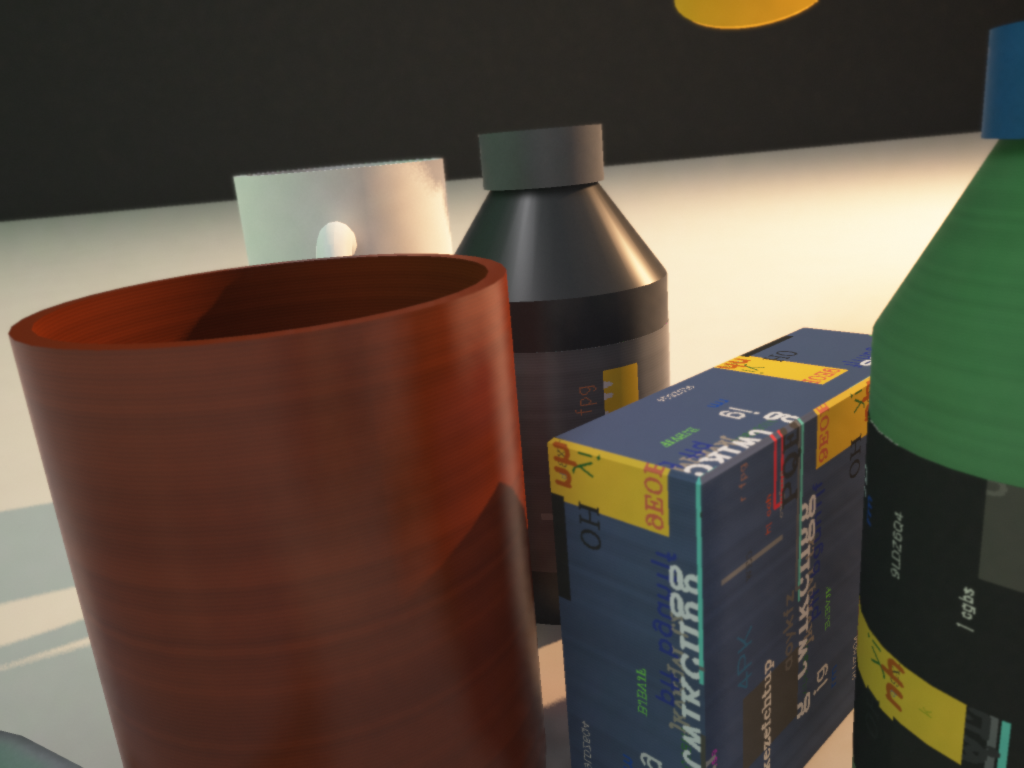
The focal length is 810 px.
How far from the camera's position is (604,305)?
0.600ft

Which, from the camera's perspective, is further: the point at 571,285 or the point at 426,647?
the point at 571,285

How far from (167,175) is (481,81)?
1.07 meters

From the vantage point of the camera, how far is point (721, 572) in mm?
119

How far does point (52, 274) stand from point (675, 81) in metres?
2.32

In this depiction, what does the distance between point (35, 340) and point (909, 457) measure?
0.384 feet

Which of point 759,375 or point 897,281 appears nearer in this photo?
point 759,375

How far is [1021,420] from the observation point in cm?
9.1

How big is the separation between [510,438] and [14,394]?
0.45 m

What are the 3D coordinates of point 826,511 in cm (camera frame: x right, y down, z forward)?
(5.5, 2.2, 14.2)

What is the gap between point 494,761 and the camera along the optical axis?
0.13 meters

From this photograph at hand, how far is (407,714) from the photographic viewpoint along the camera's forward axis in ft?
0.40

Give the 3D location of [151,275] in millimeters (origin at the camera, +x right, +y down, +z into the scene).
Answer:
(-422, -127, 953)

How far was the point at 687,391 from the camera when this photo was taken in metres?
0.15

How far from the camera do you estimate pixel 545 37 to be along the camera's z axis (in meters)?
2.72

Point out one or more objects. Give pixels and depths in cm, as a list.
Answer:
- mug [297, 512]: 10.6 cm

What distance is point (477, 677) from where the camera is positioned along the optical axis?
0.421 ft
